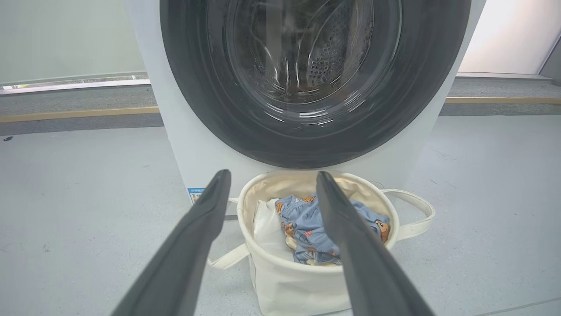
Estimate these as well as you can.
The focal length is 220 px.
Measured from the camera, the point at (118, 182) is 781 mm away.
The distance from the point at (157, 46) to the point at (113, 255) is 533 mm.
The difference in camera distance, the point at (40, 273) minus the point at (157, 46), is 142 mm.
